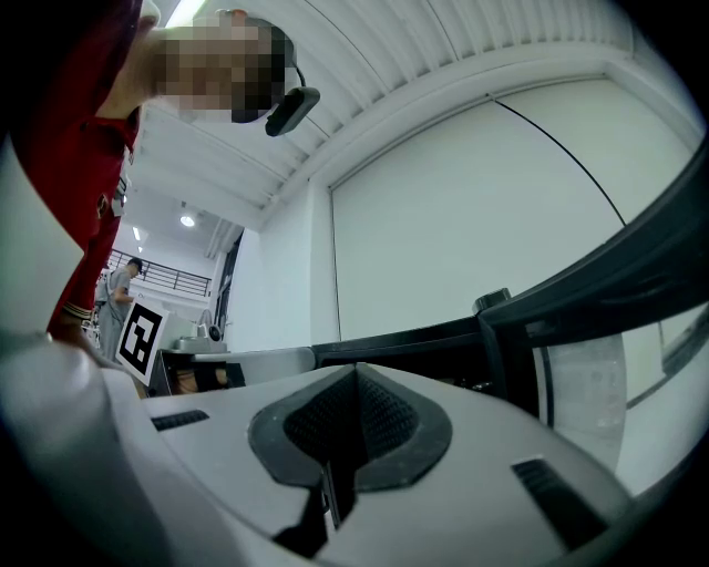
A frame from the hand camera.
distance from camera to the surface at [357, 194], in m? The camera is 1.44 meters from the surface at [357, 194].
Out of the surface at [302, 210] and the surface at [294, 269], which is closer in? Pretty sure it's the surface at [294, 269].
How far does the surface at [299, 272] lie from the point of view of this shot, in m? That's 1.27 meters.
